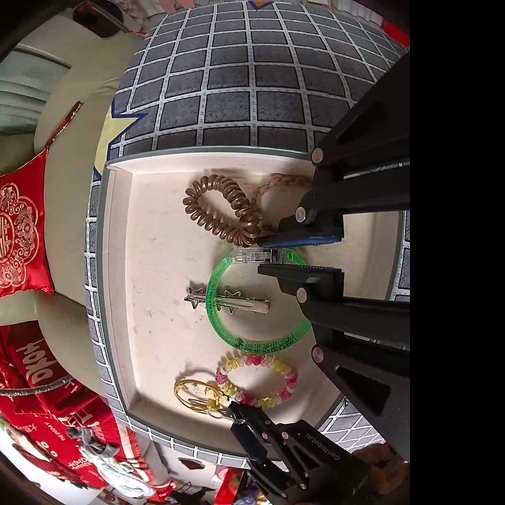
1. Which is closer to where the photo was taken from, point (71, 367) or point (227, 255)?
Point (71, 367) and point (227, 255) differ in depth, and the closer of them is point (227, 255).
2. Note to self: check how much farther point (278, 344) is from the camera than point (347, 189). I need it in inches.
Relative to point (347, 189), point (278, 344) is further back by 3 inches.
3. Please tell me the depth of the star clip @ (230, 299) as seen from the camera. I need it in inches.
The star clip @ (230, 299) lies at roughly 5 inches from the camera.
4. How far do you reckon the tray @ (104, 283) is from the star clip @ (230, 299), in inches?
Taking depth into account, the tray @ (104, 283) and the star clip @ (230, 299) are 4 inches apart.
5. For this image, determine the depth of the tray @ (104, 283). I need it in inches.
Relative to the camera, the tray @ (104, 283) sits at a depth of 6 inches.
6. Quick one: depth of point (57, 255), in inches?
In camera coordinates, point (57, 255) has a depth of 14 inches.
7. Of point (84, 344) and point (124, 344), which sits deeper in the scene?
Of the pair point (84, 344) and point (124, 344), the one farther out is point (84, 344).
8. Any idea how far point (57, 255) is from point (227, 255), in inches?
Taking depth into account, point (57, 255) and point (227, 255) are 18 inches apart.
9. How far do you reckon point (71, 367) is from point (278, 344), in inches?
The distance separating point (71, 367) and point (278, 344) is roughly 21 inches.
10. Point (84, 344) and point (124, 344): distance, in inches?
The distance of point (84, 344) from point (124, 344) is about 10 inches.
